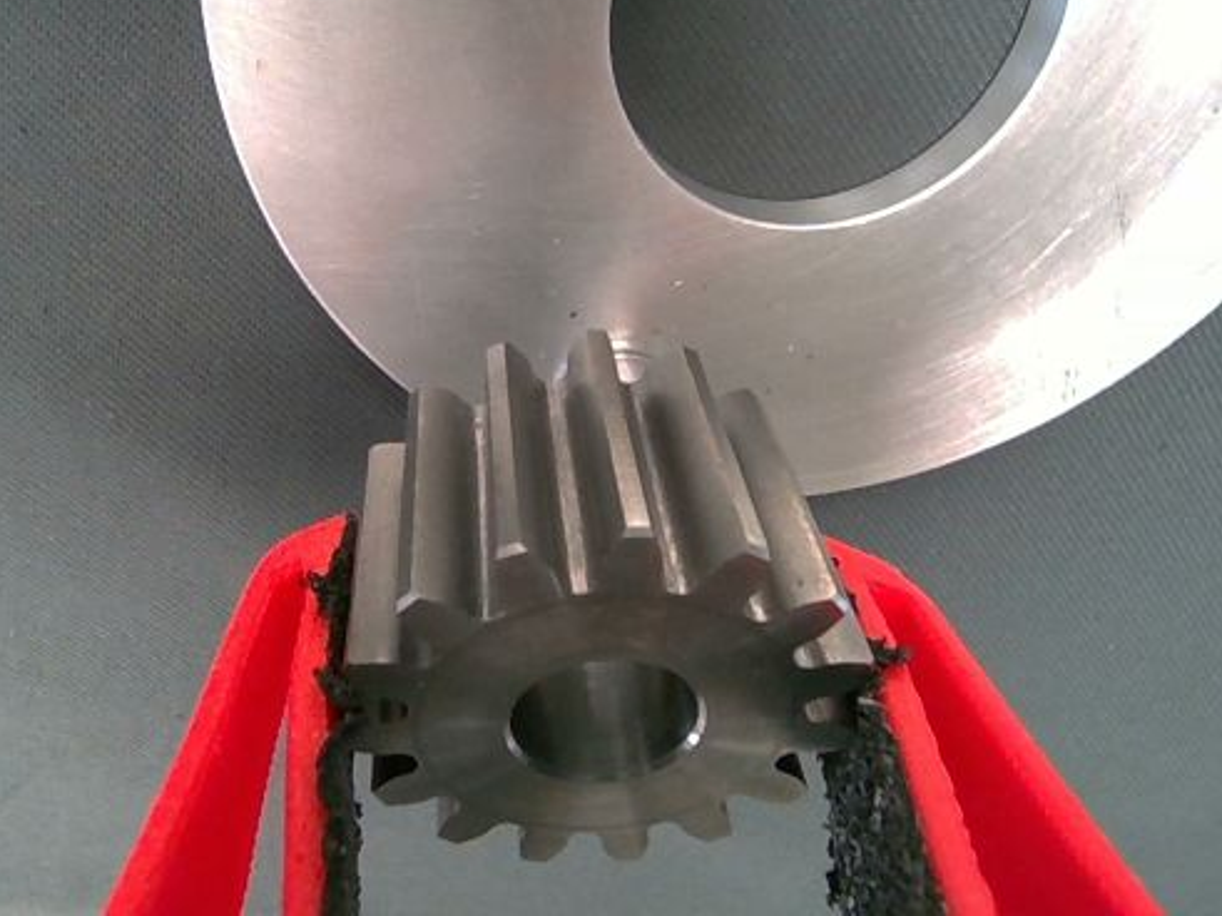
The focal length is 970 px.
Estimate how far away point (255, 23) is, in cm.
10.3
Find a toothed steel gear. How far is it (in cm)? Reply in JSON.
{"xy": [603, 635], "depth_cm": 7.3}
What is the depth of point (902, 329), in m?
0.123
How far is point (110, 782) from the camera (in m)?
0.178
